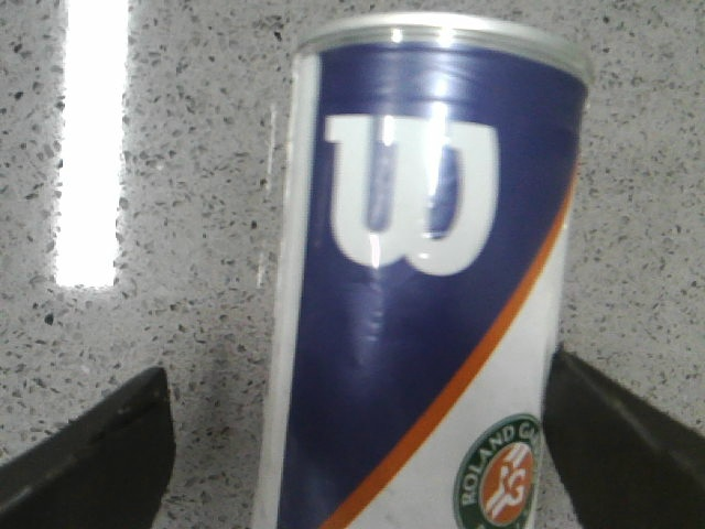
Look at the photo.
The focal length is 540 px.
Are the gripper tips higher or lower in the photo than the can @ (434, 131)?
lower
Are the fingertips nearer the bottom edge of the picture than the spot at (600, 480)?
no
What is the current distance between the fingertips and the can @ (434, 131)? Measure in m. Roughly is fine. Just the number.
0.06
